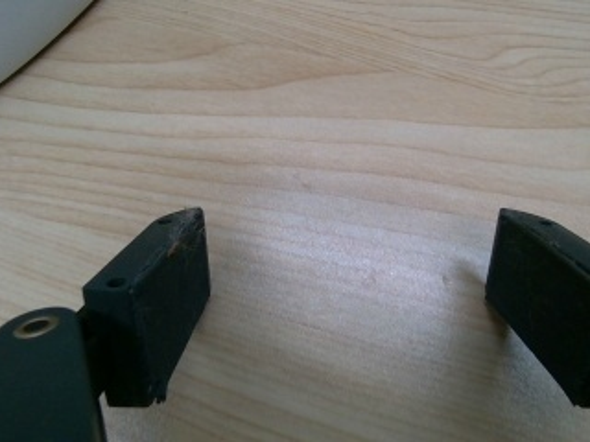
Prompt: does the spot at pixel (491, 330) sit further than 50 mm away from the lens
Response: Yes

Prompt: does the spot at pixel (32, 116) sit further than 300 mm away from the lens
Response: No

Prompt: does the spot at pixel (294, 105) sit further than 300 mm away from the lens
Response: No

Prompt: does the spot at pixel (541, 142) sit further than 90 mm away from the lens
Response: Yes

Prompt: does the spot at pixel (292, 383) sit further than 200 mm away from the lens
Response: No

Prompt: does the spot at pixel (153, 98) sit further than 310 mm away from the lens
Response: No

